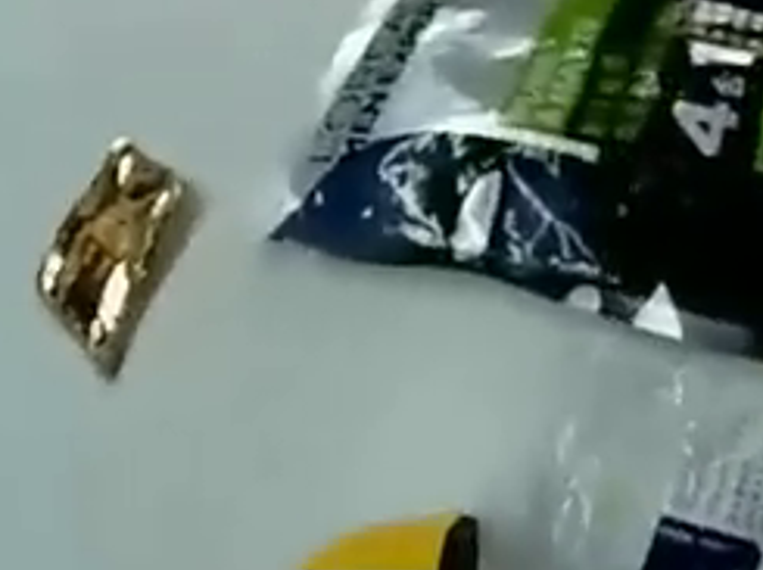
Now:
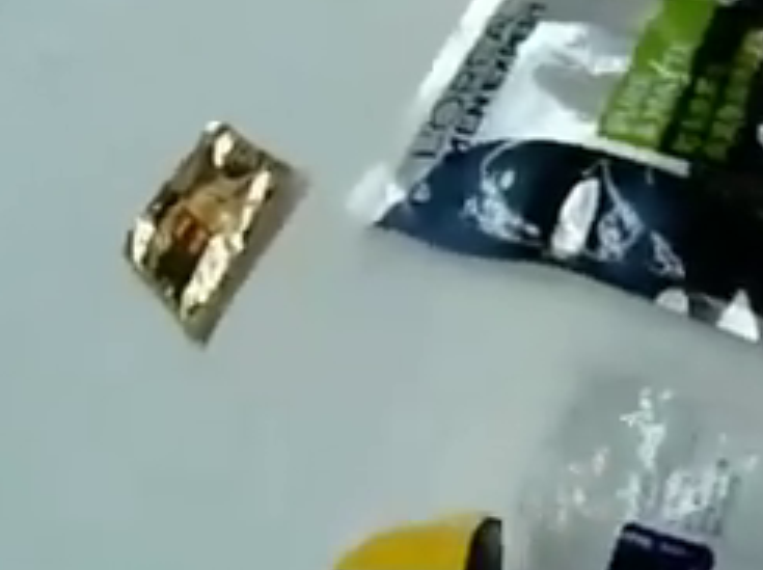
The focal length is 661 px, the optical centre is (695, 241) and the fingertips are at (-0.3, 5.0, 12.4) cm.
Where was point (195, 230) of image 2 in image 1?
[101, 257]
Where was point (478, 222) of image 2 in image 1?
[376, 226]
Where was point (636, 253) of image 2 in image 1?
[543, 249]
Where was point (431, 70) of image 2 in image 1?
[329, 67]
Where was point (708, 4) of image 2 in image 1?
out of view
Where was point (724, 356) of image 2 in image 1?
[650, 357]
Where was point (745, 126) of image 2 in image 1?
[659, 103]
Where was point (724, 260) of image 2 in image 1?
[642, 251]
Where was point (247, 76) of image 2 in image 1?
[151, 91]
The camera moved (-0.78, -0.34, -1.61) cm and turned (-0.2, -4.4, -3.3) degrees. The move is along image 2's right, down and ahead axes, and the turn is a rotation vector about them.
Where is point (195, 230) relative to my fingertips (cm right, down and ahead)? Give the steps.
Match in image 1: (101, 257)
Lens distortion: too large to triangulate
Depth by eye ≈ 17.3 cm
Right of the camera ≈ -16.6 cm
Down from the camera ≈ -0.4 cm
Offset = (right, down, depth) - fingertips = (-16.6, -0.4, 17.3) - (-0.3, 5.0, 12.4) = (-16.3, -5.4, 4.9) cm
Between the fingers? no
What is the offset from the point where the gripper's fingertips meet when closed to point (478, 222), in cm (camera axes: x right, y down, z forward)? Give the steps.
Match in image 1: (376, 226)
Lens distortion: too large to triangulate
Depth by eye ≈ 16.9 cm
Right of the camera ≈ -5.8 cm
Down from the camera ≈ -0.5 cm
Offset = (right, down, depth) - fingertips = (-5.8, -0.5, 16.9) - (-0.3, 5.0, 12.4) = (-5.5, -5.5, 4.5) cm
Between the fingers? no
